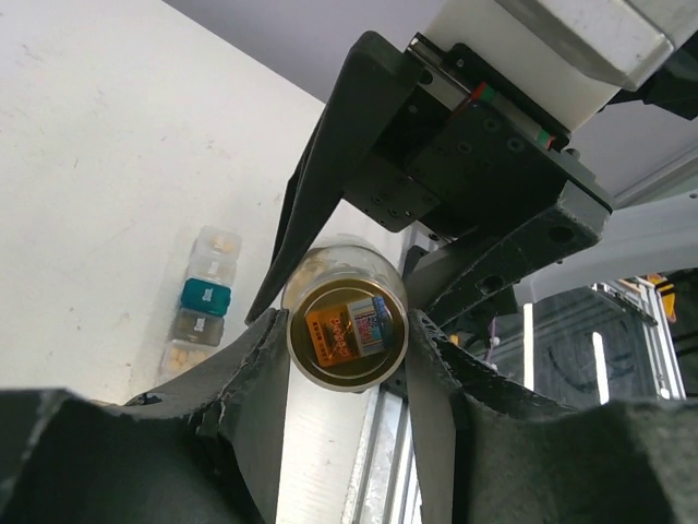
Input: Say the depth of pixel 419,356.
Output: 98 millimetres
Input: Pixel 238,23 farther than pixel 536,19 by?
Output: 490 millimetres
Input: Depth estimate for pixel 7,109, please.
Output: 382 millimetres
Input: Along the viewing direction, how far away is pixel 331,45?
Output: 585 millimetres
